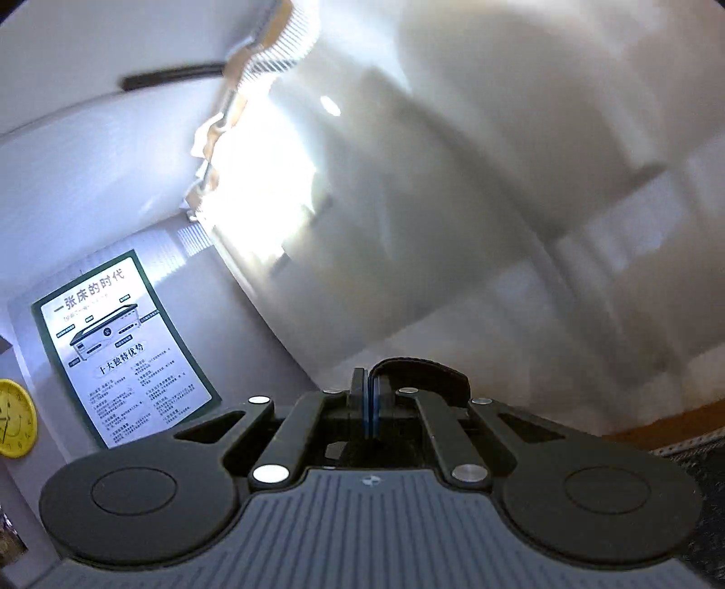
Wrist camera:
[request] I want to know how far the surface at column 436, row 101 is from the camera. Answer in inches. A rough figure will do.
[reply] 19 in.
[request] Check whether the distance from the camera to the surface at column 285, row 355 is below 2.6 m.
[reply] Yes.
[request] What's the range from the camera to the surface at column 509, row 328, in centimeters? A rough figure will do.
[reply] 61 cm.
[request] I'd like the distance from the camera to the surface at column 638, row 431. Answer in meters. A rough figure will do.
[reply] 0.51 m.
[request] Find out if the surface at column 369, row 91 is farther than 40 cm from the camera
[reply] Yes.
